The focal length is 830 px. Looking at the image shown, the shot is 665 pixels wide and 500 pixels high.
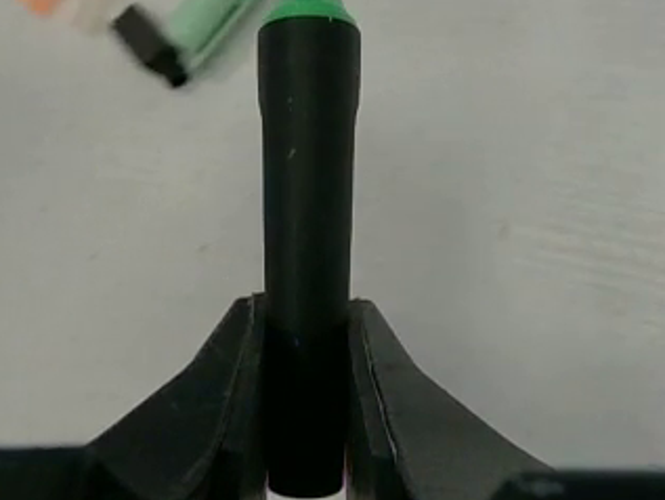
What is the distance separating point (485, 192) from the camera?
0.259m

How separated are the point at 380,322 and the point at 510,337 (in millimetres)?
127

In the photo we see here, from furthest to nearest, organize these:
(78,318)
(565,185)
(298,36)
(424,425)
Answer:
(78,318) > (565,185) > (298,36) > (424,425)

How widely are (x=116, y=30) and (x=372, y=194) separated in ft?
0.365

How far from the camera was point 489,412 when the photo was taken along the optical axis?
25.3cm

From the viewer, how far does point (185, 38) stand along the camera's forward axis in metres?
0.277

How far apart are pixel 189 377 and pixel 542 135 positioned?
17.7 cm

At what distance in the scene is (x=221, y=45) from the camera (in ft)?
0.956

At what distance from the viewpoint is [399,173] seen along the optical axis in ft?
0.879

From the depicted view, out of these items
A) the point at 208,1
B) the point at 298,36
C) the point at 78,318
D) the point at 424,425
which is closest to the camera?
the point at 424,425

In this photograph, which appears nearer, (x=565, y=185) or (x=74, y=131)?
(x=565, y=185)

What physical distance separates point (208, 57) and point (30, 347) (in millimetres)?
124

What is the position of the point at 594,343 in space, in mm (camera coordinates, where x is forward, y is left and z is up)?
(246, -77, -27)

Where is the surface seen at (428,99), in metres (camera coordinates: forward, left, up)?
(0.267, -0.031, 0.049)

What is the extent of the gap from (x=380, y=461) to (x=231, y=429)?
0.060 feet

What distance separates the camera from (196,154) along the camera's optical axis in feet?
0.951

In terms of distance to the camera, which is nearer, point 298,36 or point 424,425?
point 424,425

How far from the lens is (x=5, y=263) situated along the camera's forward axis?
1.013 ft

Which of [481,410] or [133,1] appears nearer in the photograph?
[481,410]

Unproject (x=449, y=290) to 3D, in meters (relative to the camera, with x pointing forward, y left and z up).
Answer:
(0.259, -0.036, -0.012)

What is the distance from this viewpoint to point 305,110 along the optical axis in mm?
121

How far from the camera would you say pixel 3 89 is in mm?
317

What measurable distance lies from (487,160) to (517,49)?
1.46 inches
